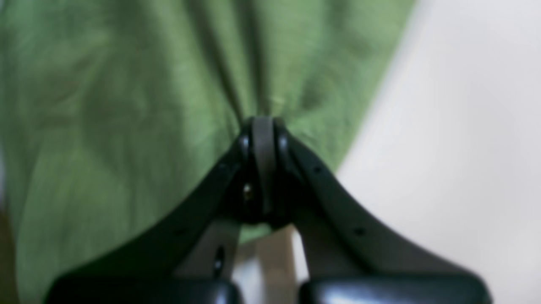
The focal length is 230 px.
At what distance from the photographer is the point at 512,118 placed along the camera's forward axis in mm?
116

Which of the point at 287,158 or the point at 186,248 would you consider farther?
the point at 287,158

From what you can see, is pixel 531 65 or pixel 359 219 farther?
pixel 531 65

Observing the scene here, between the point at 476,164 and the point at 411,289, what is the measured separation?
0.123 meters

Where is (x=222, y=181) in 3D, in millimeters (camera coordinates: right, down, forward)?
(-16, 10, 79)

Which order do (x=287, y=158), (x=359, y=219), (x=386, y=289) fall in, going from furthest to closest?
1. (x=287, y=158)
2. (x=359, y=219)
3. (x=386, y=289)

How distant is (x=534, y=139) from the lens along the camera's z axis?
0.115 meters

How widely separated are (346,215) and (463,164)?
0.103 meters

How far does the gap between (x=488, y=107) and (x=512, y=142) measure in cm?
2.2

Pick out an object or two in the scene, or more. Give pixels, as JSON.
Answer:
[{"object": "white table", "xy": [456, 126]}, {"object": "t-shirt", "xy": [127, 105]}]

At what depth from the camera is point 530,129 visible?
11.5cm

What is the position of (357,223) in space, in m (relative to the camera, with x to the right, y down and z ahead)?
(0.023, 0.019, 0.061)

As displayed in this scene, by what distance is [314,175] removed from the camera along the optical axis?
0.080m

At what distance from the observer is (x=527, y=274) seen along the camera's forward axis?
0.119m

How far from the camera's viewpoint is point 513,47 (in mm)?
118

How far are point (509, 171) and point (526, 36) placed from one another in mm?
72

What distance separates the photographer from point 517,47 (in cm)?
11.9

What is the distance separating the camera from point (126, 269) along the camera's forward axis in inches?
1.83
